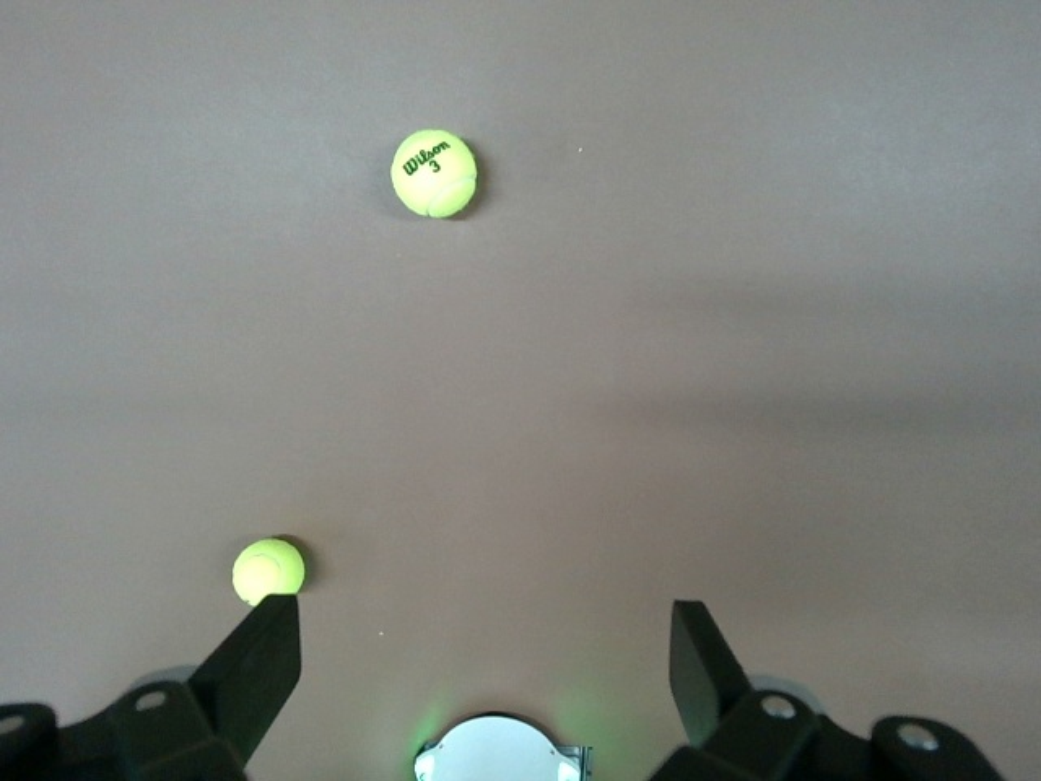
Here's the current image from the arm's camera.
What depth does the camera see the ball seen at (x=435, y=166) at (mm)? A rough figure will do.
Roughly 489 millimeters.

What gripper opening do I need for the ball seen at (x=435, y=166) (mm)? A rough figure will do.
Looks like 66 millimeters.

